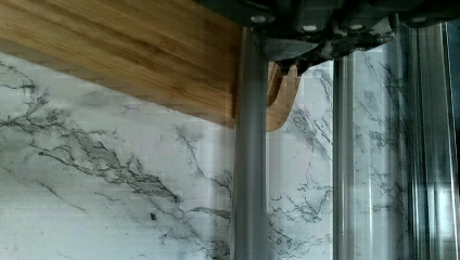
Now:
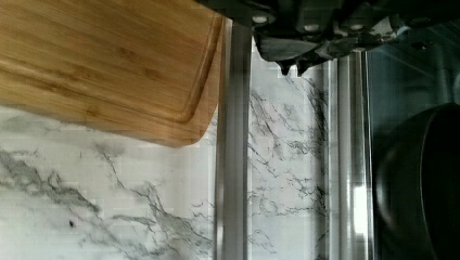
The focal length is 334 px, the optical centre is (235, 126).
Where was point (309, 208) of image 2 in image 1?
[388, 206]
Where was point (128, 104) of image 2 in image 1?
[213, 82]
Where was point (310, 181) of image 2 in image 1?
[389, 176]
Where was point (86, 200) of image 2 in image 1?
[167, 190]
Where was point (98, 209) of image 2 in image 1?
[179, 200]
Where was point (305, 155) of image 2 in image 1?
[383, 148]
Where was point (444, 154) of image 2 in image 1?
out of view
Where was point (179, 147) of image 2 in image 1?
hidden
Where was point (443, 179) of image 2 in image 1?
out of view
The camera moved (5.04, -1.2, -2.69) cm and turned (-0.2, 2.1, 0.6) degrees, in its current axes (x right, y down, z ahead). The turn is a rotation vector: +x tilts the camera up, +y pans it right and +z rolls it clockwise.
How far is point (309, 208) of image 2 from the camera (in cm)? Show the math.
Match in image 1: (388, 206)
Lens distortion: small
With the camera's turn undone = (388, 206) rotated by (0.2, -2.1, -0.6) degrees = (374, 202)
Disparity in x = 374 - 309 = 65 px
Pixels from centre = 374 - 235 = 139 px
Depth = (focal length * move right - pixels from centre * move ahead) / disparity = (334 * 5.04 - 139 * (-2.69)) / 65 = (1683.36 - (-373.91)) / 65 = 2057.27 / 65 = 31.7 cm
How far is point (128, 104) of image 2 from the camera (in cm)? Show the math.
Match in image 1: (213, 82)
Lens distortion: small
With the camera's turn undone = (213, 82) rotated by (0.2, -2.1, -0.6) degrees = (200, 81)
Disparity in x = 200 - 128 = 72 px
Pixels from centre = 200 - 235 = -35 px
Depth = (focal length * move right - pixels from centre * move ahead) / disparity = (334 * 5.04 - (-35) * (-2.69)) / 72 = (1683.36 - 94.15) / 72 = 1589.21 / 72 = 22.1 cm
